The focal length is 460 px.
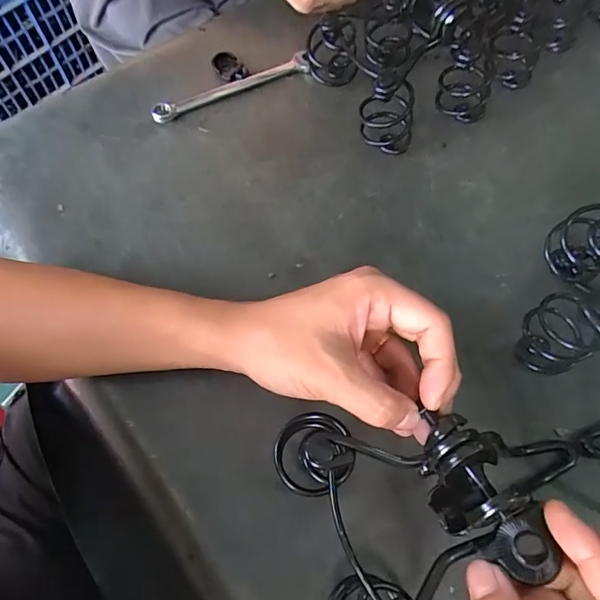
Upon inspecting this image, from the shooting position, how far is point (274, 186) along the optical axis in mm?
399

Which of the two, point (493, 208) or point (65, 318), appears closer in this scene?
point (65, 318)

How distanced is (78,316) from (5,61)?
117.8 centimetres

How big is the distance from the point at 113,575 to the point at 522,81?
0.544 metres

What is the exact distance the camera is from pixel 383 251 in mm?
363

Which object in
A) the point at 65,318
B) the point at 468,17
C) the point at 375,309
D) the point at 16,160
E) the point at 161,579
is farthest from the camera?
the point at 16,160

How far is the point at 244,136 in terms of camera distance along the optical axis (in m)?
0.423

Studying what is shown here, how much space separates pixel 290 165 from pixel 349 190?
60mm

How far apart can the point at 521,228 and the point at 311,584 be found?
0.980 feet

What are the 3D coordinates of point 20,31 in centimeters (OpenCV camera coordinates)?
(-67.1, -64.2, 110.5)

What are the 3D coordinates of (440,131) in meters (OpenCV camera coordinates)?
(0.123, -0.148, 0.415)

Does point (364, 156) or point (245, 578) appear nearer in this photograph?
point (245, 578)

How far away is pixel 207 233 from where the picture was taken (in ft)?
1.224

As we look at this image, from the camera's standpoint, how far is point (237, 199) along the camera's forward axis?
389 mm

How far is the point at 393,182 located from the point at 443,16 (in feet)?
0.408

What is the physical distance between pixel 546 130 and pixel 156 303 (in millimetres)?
368

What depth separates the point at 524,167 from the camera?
15.66 inches

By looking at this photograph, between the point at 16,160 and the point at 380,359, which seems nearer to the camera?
the point at 380,359

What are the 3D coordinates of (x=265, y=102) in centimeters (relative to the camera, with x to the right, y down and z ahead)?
(-3.3, -18.8, 44.5)

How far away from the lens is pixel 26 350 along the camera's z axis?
28.5 cm

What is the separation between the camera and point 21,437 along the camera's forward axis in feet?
1.286

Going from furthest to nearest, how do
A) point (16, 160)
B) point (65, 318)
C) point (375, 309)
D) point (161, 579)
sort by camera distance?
point (16, 160) → point (161, 579) → point (65, 318) → point (375, 309)

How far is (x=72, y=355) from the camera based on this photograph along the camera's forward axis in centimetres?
29.1
